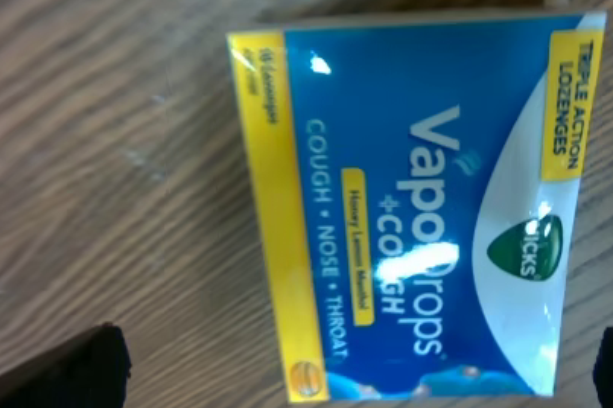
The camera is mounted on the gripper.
How far forward, along the gripper's axis, is the box at (x=417, y=113) from the tips of the jaws? Tell me briefly.
Answer:
About 3.4cm.
What side-to-side motion aligns the claw with the box at (x=417, y=113)? Tell me briefly.
Answer:
Looks like 1.4cm to the right.
image from the wrist: is it up or down to get on the box at (x=417, y=113)
Answer in a sentence.
Answer:
Head up to aim at the box at (x=417, y=113).
